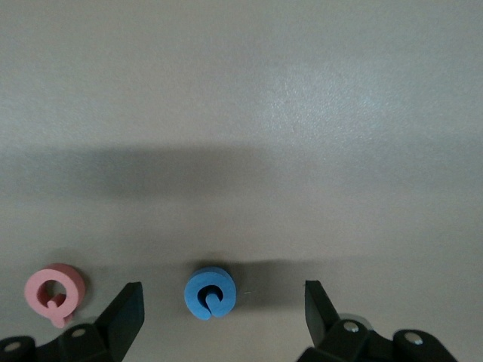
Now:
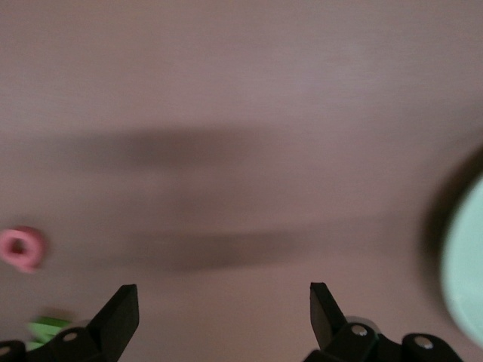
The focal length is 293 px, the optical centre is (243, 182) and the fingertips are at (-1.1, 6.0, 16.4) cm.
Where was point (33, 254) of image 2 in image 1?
[68, 302]
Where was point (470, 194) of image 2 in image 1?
out of view
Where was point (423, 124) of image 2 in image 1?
out of view
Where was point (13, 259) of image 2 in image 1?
[45, 309]
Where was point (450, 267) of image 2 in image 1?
out of view
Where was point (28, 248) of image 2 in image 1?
[63, 294]
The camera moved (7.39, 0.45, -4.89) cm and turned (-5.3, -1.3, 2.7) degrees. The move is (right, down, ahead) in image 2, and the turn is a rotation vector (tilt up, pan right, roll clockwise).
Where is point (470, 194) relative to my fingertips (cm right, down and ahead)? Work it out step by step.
Match in image 1: out of view, so can't triangulate
Estimated depth ≈ 20.2 cm
Right of the camera ≈ 15.9 cm
Down from the camera ≈ 0.9 cm
Offset = (right, down, depth) - fingertips = (15.9, 0.9, 20.2) - (-1.1, 6.0, 16.4) = (17.0, -5.1, 3.8) cm
Between the fingers? no
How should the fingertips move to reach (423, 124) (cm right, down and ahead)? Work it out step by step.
Match in image 1: out of view, so can't triangulate
Estimated depth ≈ 21.4 cm
Right of the camera ≈ 13.3 cm
Down from the camera ≈ -4.2 cm
Offset = (right, down, depth) - fingertips = (13.3, -4.2, 21.4) - (-1.1, 6.0, 16.4) = (14.4, -10.2, 5.0) cm
Between the fingers? no
